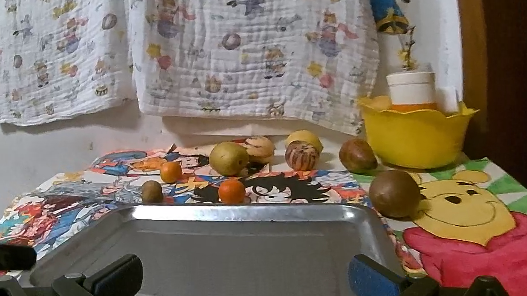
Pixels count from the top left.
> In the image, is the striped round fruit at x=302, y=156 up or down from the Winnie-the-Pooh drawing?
up
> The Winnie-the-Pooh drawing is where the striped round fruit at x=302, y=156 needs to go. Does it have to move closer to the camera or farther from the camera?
closer
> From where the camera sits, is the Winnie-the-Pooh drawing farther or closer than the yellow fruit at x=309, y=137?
closer
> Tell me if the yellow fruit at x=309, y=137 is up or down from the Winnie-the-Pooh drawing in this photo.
up
